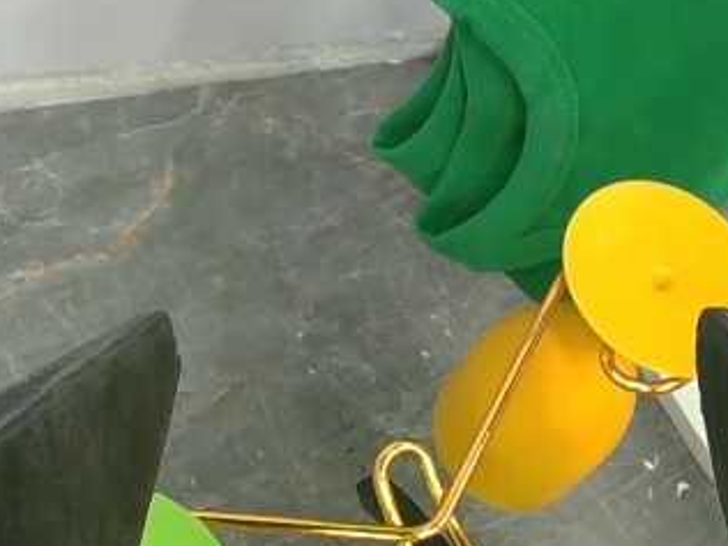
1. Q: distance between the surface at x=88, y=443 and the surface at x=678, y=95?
0.286 m
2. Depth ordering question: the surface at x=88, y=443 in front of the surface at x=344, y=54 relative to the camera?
Yes
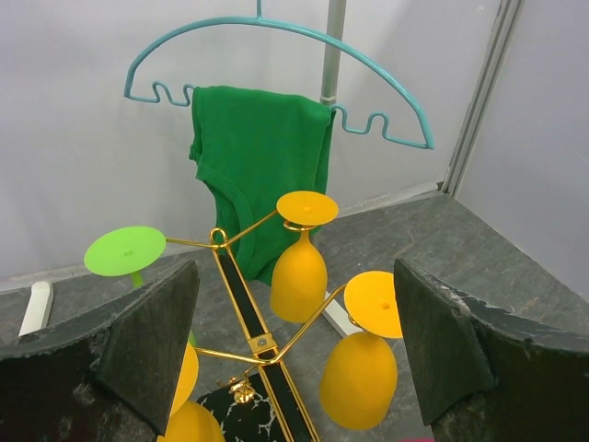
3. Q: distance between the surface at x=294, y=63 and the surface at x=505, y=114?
0.521 m
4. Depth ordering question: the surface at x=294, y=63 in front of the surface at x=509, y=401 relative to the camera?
No
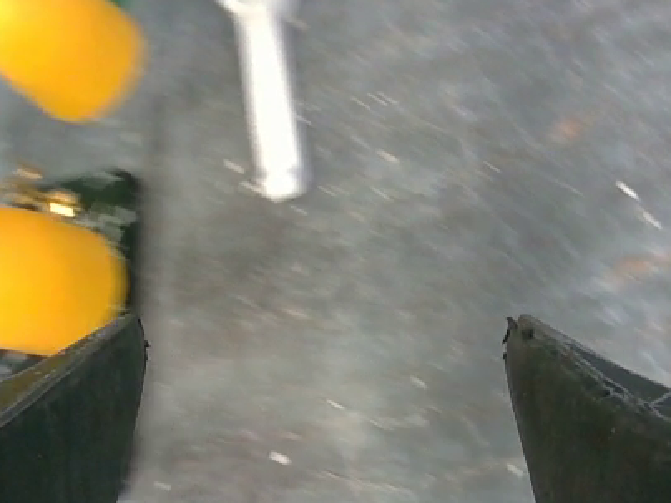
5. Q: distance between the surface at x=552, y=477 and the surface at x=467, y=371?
0.301 m
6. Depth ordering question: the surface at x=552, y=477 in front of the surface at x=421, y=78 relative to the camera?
Yes
